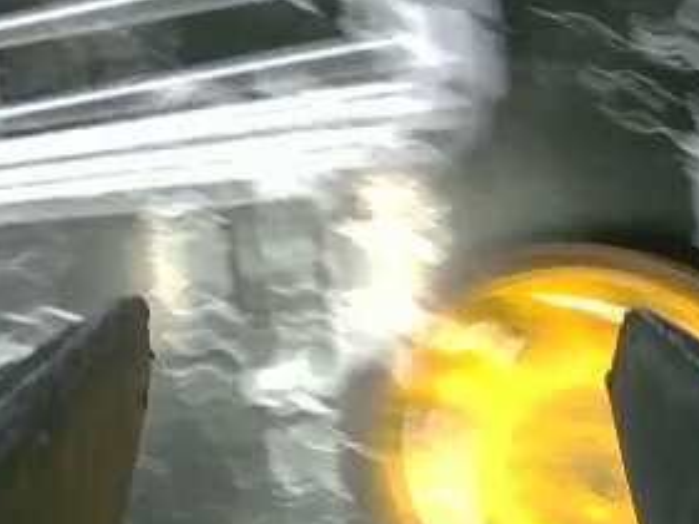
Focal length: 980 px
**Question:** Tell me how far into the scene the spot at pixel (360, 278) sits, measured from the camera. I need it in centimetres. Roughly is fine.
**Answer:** 34 centimetres

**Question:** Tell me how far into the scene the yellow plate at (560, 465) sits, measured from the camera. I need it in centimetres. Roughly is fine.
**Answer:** 32 centimetres

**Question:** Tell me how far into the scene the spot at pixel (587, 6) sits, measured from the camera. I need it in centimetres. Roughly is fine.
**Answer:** 29 centimetres

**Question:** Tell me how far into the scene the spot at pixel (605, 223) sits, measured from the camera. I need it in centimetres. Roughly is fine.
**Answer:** 30 centimetres

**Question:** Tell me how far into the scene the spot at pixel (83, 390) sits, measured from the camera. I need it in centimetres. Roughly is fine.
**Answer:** 12 centimetres

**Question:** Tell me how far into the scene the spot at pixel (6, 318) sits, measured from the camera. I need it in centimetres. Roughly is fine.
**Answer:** 40 centimetres

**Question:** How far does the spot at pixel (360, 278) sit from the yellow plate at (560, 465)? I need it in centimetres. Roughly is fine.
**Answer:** 9 centimetres

